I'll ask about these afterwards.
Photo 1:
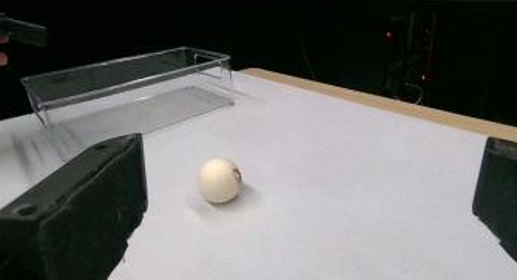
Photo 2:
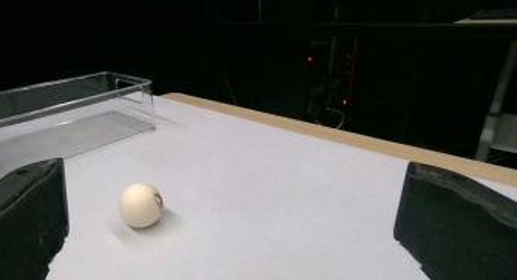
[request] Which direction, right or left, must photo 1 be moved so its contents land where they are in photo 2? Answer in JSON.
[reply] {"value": "left"}
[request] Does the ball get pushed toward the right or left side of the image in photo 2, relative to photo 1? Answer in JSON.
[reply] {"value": "left"}
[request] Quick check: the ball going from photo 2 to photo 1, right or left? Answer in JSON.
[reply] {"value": "right"}
